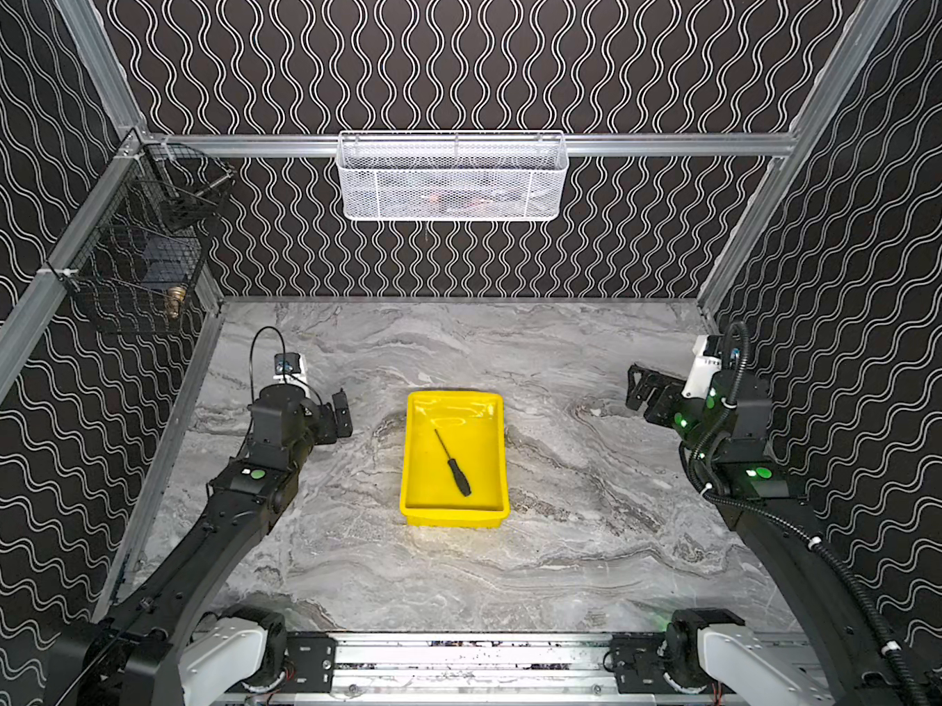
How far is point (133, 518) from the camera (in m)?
0.96
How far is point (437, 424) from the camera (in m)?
1.03
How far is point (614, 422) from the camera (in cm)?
102.3
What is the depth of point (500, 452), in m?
0.90
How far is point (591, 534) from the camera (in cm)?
89.0
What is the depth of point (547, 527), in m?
0.89
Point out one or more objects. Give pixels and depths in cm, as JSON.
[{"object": "white wire mesh basket", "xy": [530, 184], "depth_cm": 87.8}, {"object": "black wire mesh basket", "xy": [136, 247], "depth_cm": 96.1}]
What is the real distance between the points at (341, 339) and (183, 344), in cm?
34.6
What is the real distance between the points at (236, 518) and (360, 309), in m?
0.72
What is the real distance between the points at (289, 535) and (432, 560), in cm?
24.6
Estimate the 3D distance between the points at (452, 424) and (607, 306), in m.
0.49
